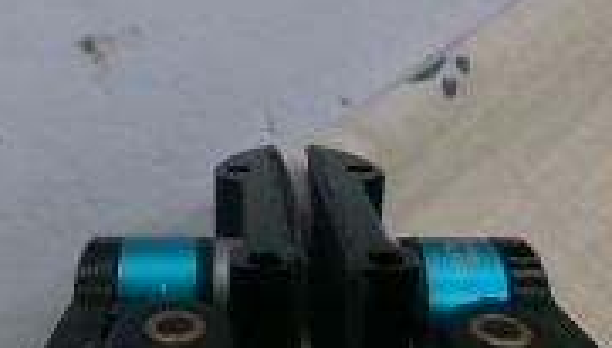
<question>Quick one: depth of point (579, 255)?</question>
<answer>0.14 m.</answer>
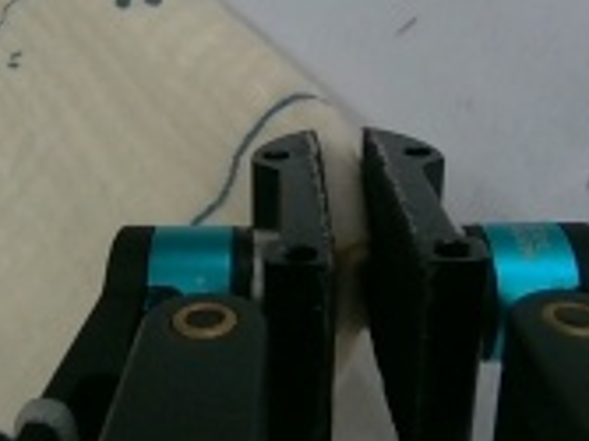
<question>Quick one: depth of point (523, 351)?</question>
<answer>0.07 m.</answer>
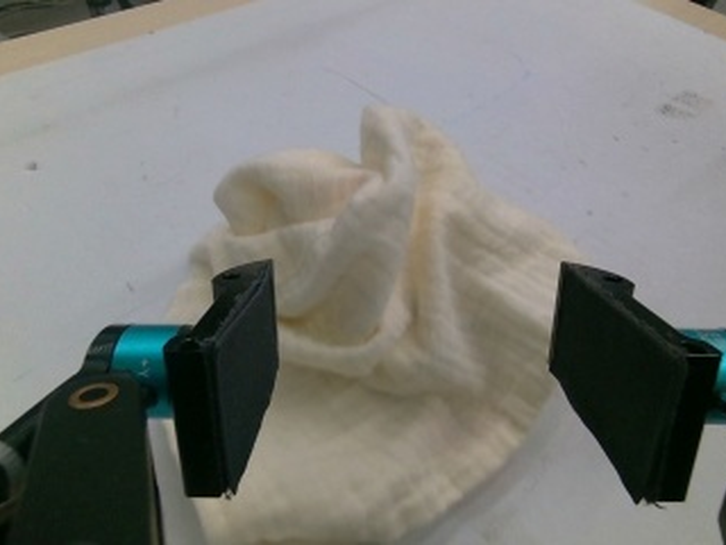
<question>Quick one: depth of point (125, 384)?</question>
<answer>0.07 m.</answer>
